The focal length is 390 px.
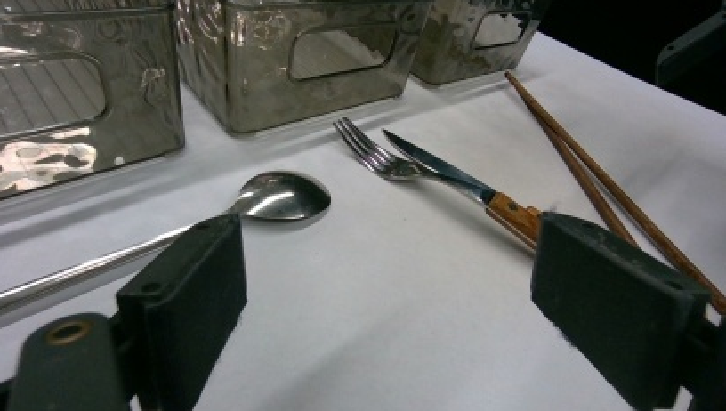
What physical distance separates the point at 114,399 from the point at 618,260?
8.4 cm

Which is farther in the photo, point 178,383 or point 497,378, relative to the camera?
point 497,378

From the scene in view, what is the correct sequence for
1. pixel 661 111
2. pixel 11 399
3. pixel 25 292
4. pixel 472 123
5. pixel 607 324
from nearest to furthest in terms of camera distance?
pixel 11 399, pixel 607 324, pixel 25 292, pixel 472 123, pixel 661 111

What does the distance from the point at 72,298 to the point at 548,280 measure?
6.33 inches

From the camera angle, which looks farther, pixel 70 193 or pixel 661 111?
pixel 661 111

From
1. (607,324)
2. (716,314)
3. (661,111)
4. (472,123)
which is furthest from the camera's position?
(661,111)

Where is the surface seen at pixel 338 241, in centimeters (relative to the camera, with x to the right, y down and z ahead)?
(-1.2, 1.7, 19.0)

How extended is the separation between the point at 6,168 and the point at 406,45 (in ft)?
0.76

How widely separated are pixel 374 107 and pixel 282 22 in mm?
111

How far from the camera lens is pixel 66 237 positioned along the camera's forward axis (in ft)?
0.52

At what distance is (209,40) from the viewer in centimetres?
20.3

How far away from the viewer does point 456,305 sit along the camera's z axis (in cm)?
17.7

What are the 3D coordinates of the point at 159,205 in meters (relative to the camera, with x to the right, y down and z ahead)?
(-0.097, 0.000, 0.182)

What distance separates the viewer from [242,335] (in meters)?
0.14

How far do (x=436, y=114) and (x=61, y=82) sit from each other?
0.24 m

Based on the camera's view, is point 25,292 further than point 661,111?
No

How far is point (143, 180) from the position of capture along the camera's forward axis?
190mm

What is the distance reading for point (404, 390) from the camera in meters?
0.14

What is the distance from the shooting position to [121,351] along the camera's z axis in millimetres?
60

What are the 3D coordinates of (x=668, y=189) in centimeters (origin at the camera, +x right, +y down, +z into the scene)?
(23.5, -1.2, 29.8)

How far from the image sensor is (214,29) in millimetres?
195

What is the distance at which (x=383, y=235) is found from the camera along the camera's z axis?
19.8cm

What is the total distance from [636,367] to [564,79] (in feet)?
1.42
